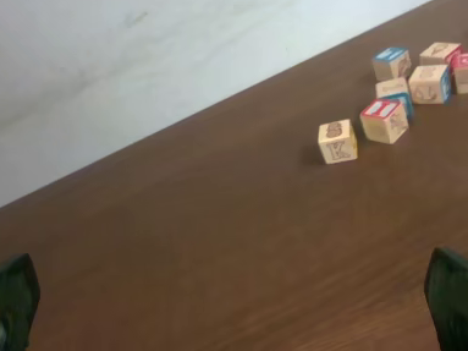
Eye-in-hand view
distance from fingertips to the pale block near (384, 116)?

approx. 12.4 in

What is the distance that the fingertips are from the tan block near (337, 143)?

approx. 11.8 in

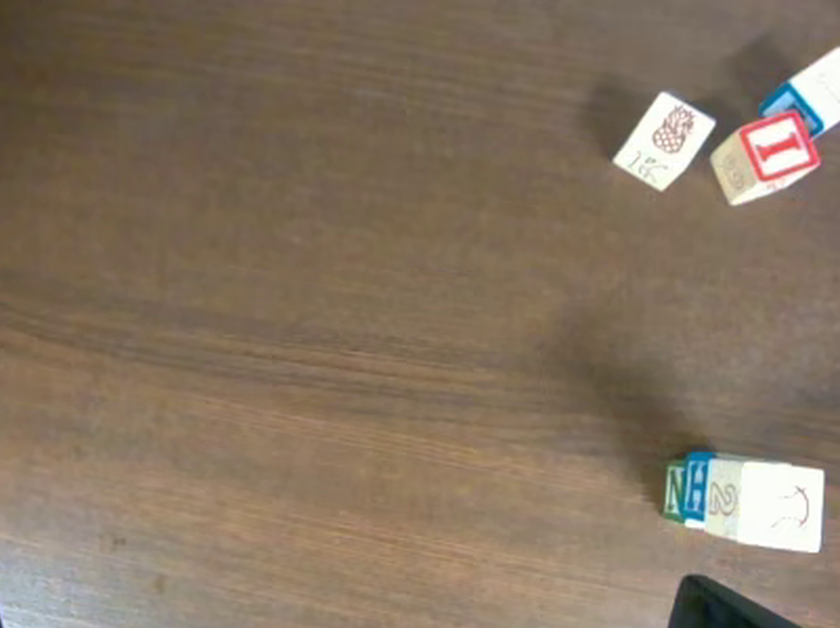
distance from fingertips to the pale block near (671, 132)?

approx. 12.7 in

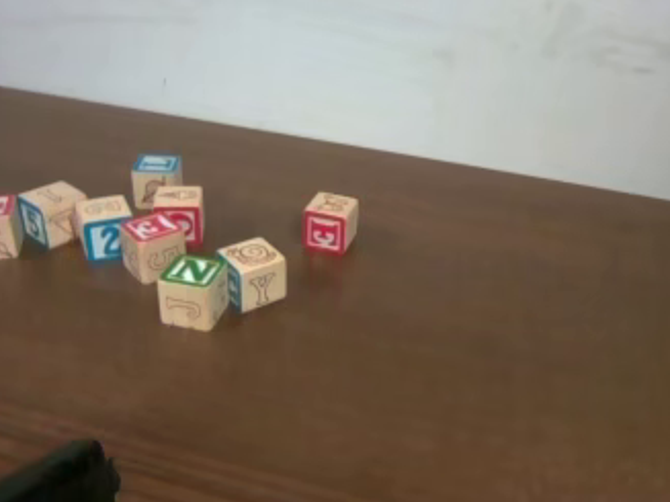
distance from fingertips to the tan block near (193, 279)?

approx. 12.1 in

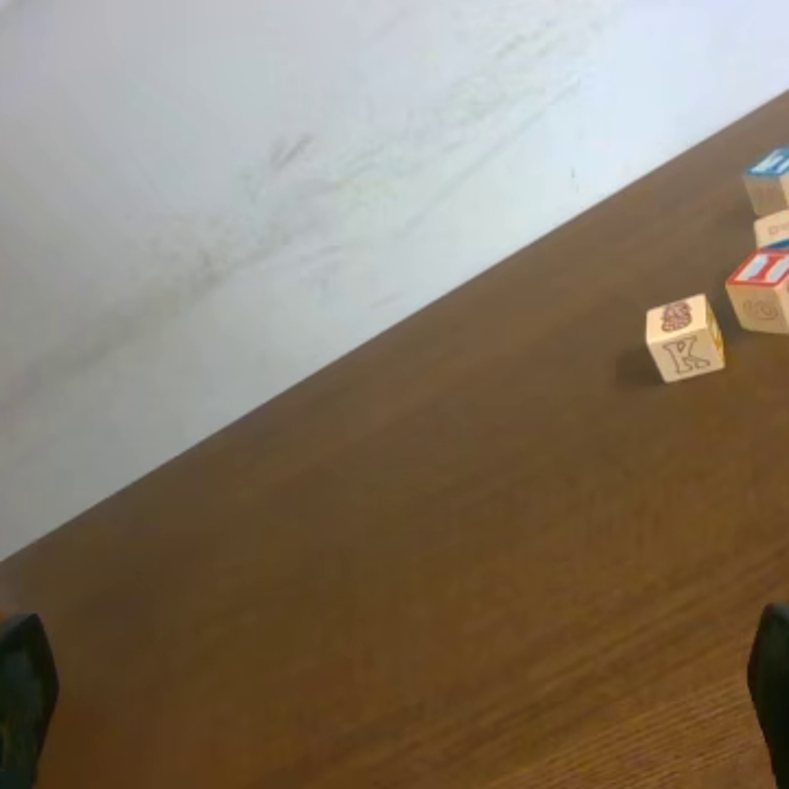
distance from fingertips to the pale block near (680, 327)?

approx. 11.9 in

